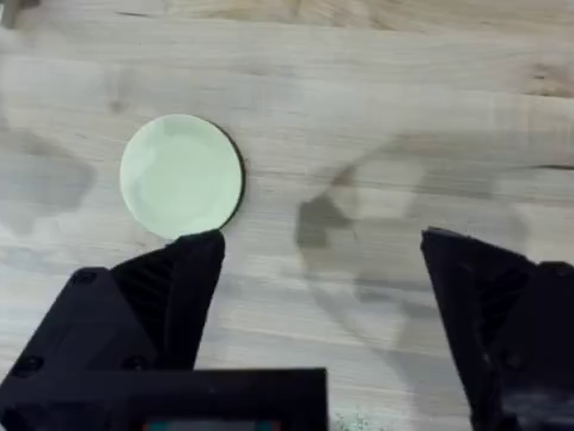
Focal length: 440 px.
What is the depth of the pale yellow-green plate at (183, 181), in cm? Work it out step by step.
Real size ≈ 11.8 cm
Opposite edges: (120, 189), (239, 160)
Size in the image = √((239 − 120)² + (189 − 160)²) = 122 px
Depth = focal length × real size ÷ size in the image = 440 × 11.8 ÷ 122 = 42.6 cm
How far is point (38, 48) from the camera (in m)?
0.410
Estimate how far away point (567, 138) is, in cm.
36.8
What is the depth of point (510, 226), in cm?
37.9
